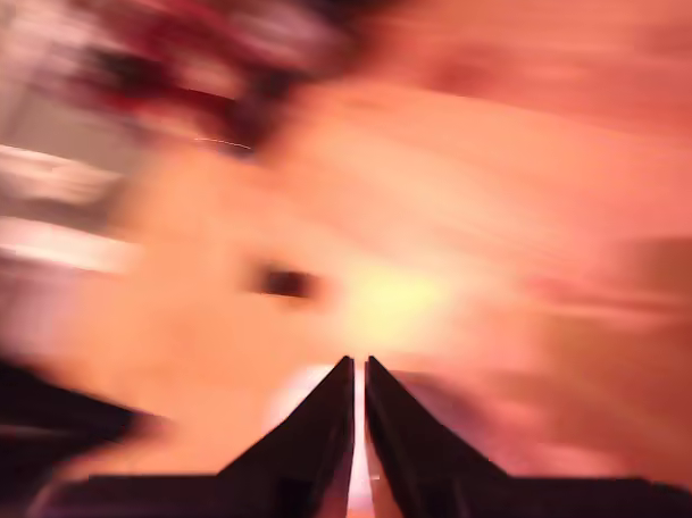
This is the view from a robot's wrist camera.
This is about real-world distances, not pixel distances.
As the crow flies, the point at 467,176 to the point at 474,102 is 6 cm.
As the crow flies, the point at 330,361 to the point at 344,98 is 28 cm.
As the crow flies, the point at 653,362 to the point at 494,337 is 9 cm.
